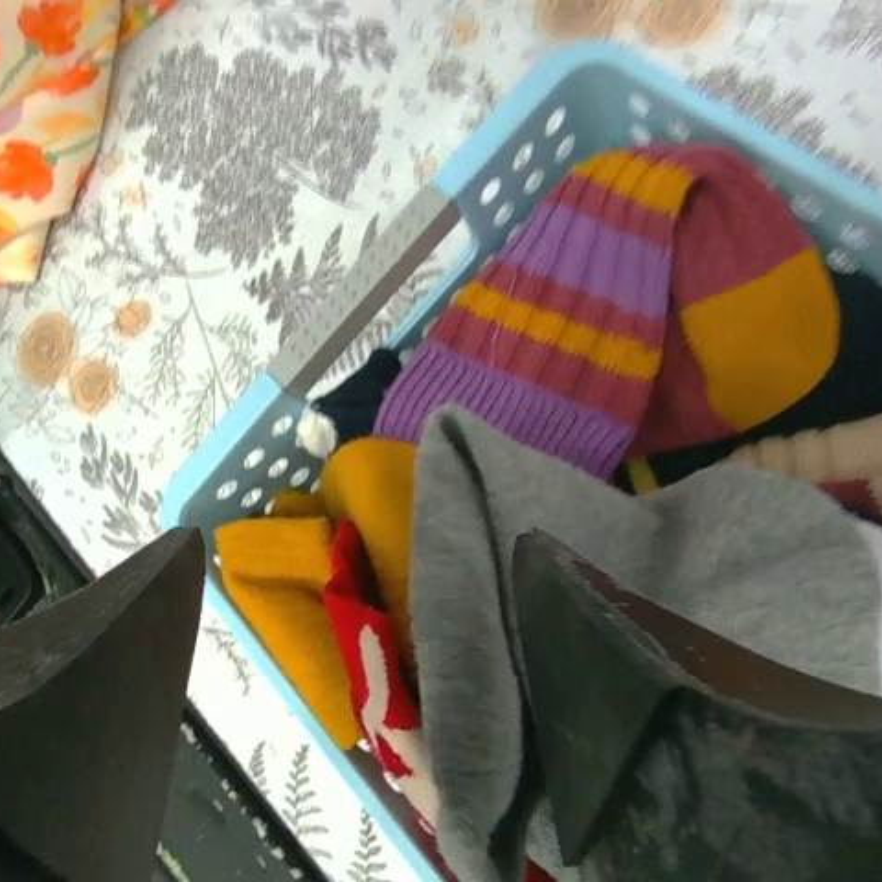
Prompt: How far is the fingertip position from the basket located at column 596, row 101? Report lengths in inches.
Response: Around 7.0 inches

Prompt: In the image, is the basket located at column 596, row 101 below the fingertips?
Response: No

